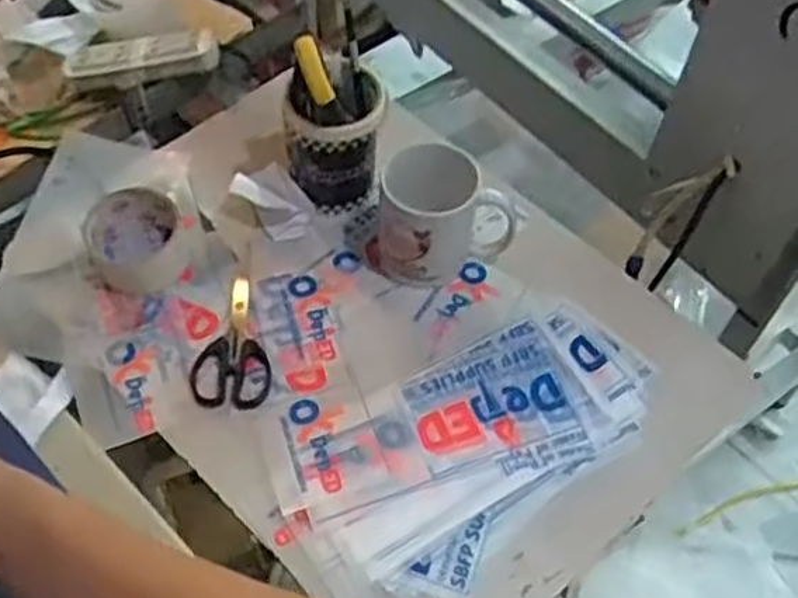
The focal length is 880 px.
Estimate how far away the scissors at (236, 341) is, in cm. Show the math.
Opposite edges: (238, 267), (266, 399)
Actual span parallel to the image plane ≈ 11.4 cm
Span in pixels = √((266 - 238)² + (399 - 267)²) = 135 px
Depth = focal length × actual span / span in pixels = 880 × 11.4 / 135 = 74.3 cm
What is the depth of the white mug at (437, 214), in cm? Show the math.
Opposite edges: (443, 141), (443, 284)
Actual span parallel to the image plane ≈ 12.0 cm
Span in pixels = 284 - 141 = 143 px
Depth = focal length × actual span / span in pixels = 880 × 12.0 / 143 = 73.8 cm
